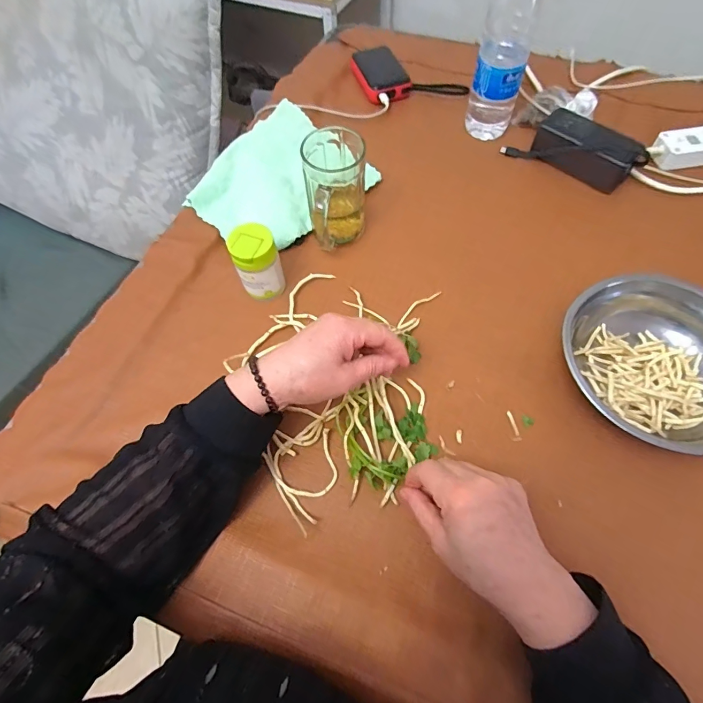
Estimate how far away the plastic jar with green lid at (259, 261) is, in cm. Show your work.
Edges: (243, 224), (269, 298)
Physical size ≈ 9.0 cm
Size in the image = √((269 - 243)² + (298 - 224)²) = 78 px
Focal length ≈ 410 px
Distance from the camera = focal length · physical size / size in the image = 410 · 9.0 / 78 = 47.3 cm
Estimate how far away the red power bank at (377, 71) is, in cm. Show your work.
Edges: (366, 49), (396, 101)
Physical size ≈ 9.8 cm
Size in the image = √((396 - 366)² + (101 - 49)²) = 60 px
Distance from the camera = focal length · physical size / size in the image = 410 · 9.8 / 60 = 67.0 cm
